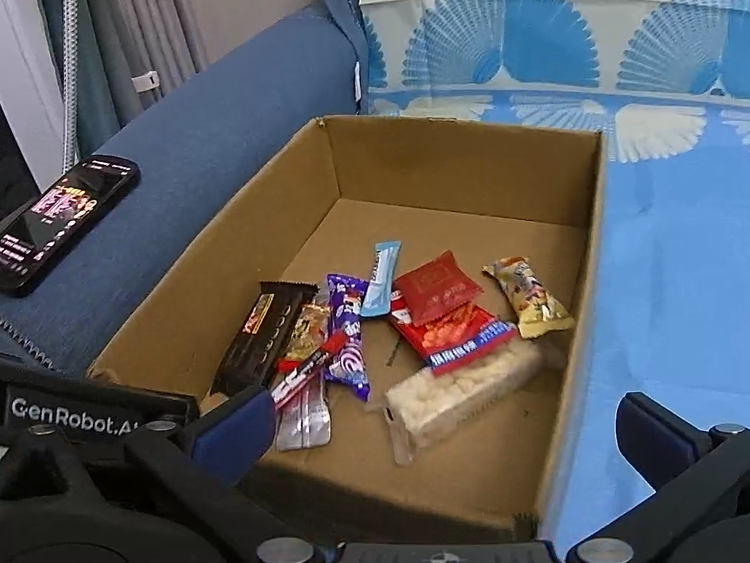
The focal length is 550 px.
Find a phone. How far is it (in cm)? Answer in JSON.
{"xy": [42, 234], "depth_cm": 33.5}
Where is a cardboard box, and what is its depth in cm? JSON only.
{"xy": [478, 191], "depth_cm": 51.4}
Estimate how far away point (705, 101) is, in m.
0.66
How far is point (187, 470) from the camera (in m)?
0.07
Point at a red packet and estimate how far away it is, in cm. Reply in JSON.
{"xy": [433, 289], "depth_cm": 40.8}
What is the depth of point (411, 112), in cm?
75.4
